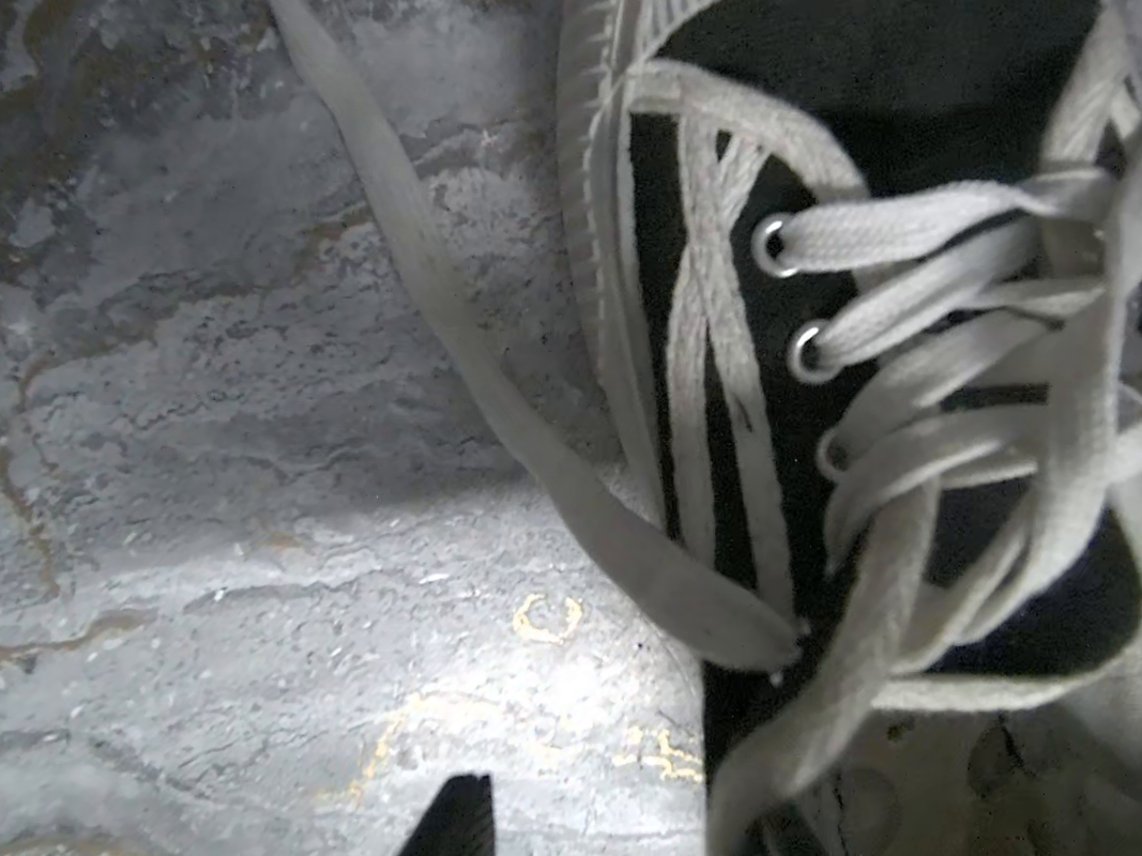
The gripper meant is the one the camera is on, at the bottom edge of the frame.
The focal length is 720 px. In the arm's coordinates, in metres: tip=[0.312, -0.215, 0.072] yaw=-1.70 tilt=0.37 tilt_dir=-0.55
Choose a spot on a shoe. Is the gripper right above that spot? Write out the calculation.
Shoe: at (782, 216)
Spot straight below the gripper: (569, 627)
Offset right in the image ≈ 0.037 m
Offset up in the image ≈ 0.078 m
Image right, in the arm's axes = (cos(yaw), sin(yaw)) = (cos(-1.70), sin(-1.70)) = (-0.129, -0.992)
Image up, in the arm's axes = (-sin(yaw), cos(yaw)) = (0.992, -0.129)
Move = offset right × image right + offset up × image up = 0.037 × (-0.129, -0.992) + 0.078 × (0.992, -0.129) = (0.073, -0.047) m
Target = tip + move = (0.312, -0.215) + (0.073, -0.047) = (0.385, -0.262) m
Length of the move = √(0.073² + (-0.047)²) = 0.087 m
Lined up (within 0.02 m)? 0.087 ≥ 0.02, so no
